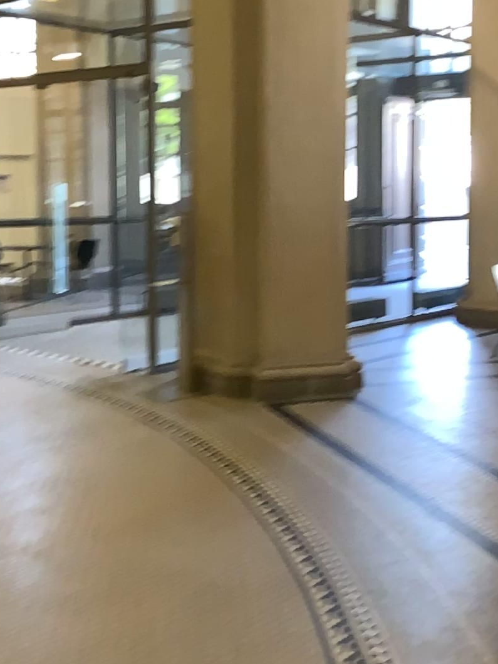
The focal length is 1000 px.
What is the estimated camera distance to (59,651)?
3452 millimetres

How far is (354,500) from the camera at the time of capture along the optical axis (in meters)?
4.86

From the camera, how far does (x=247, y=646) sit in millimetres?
3434

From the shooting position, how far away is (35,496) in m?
5.01

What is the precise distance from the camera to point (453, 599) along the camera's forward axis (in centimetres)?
376

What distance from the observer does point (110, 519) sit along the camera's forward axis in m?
4.68
